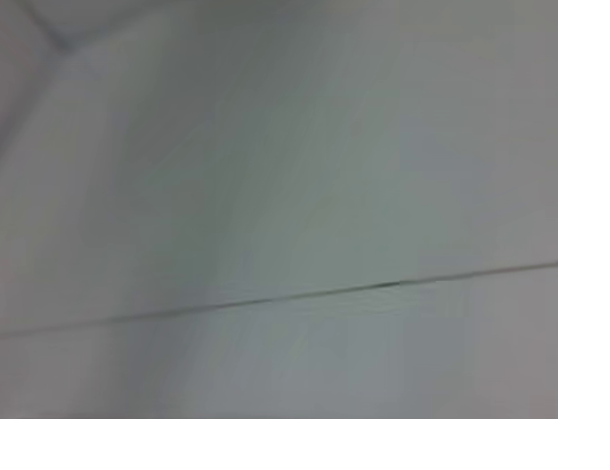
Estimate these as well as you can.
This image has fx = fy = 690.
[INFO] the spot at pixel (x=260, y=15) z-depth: 33.0 inches.
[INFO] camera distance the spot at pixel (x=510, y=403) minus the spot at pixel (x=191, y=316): -7.2 inches.
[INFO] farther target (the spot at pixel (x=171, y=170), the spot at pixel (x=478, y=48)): The spot at pixel (x=171, y=170).
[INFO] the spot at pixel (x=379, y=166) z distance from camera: 21.0 inches.
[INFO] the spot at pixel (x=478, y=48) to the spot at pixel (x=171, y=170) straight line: 12.4 inches.
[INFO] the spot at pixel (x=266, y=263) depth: 20.8 inches.
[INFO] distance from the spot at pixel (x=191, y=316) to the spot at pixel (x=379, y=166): 7.3 inches.
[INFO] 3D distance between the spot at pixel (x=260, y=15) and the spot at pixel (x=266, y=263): 16.3 inches.
